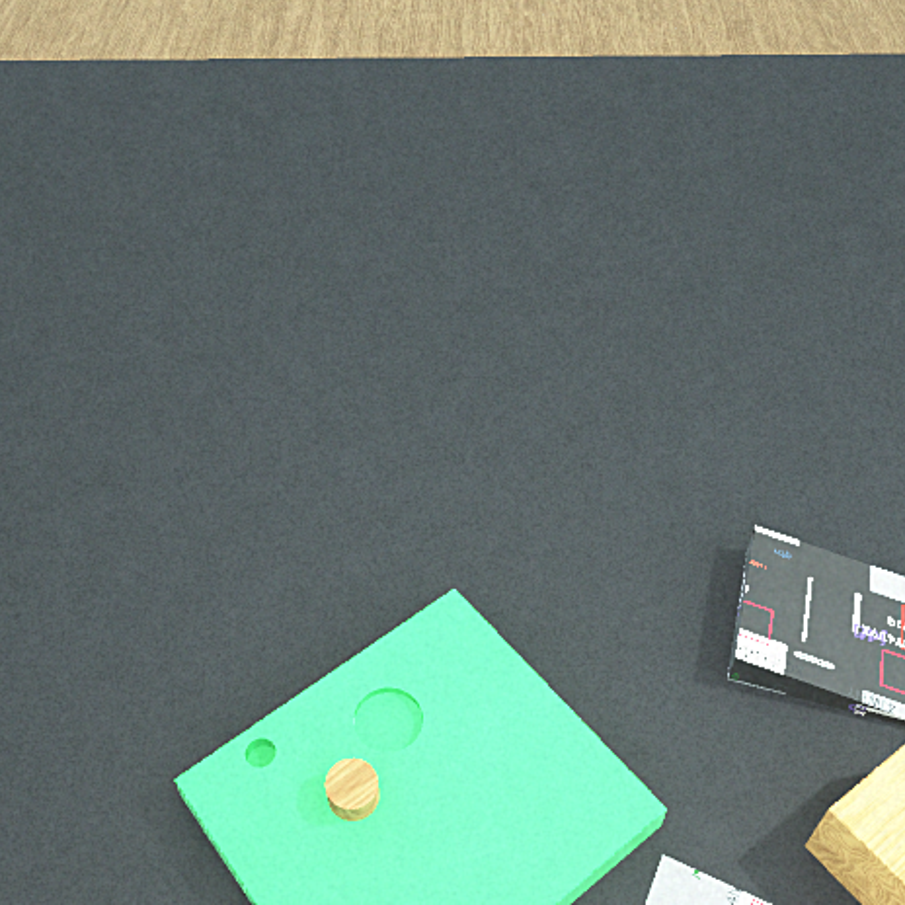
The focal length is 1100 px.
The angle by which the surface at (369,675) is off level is 0°.
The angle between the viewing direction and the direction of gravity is 40°.
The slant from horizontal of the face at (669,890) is 0°.
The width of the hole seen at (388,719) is 3.3 centimeters.
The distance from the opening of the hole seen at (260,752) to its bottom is 0.8 centimeters.
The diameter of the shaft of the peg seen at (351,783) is 2.3 centimeters.
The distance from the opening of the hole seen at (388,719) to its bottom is 0.5 centimeters.
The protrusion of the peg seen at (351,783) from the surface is 1.3 centimeters.
